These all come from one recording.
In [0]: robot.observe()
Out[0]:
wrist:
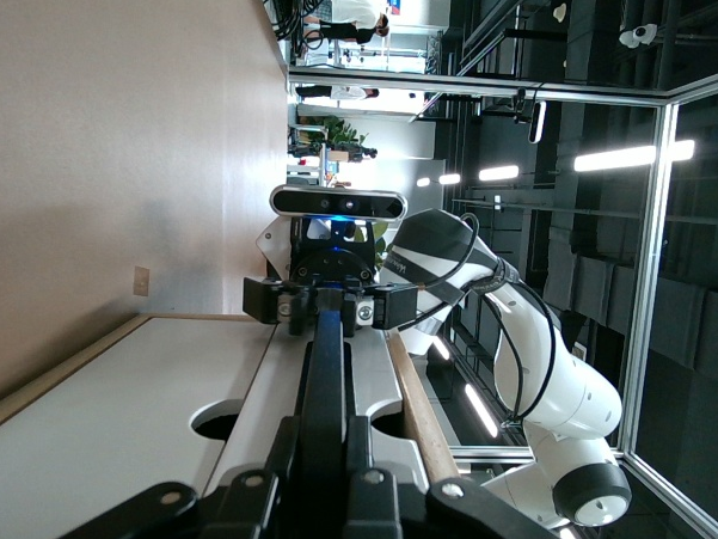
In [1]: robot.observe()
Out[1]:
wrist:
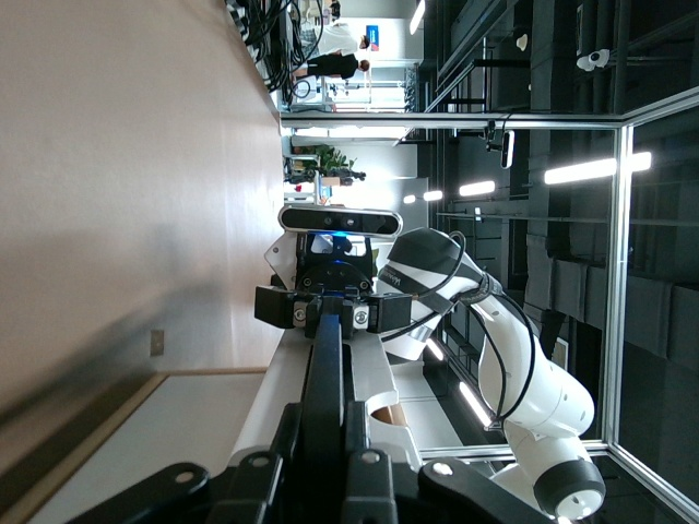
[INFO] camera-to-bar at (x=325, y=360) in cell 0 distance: 182 mm
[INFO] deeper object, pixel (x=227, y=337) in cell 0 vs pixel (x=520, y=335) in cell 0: pixel (x=520, y=335) in cell 0
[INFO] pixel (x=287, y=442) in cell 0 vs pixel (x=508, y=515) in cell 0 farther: pixel (x=287, y=442) in cell 0
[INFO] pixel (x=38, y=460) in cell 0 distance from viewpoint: 182 mm
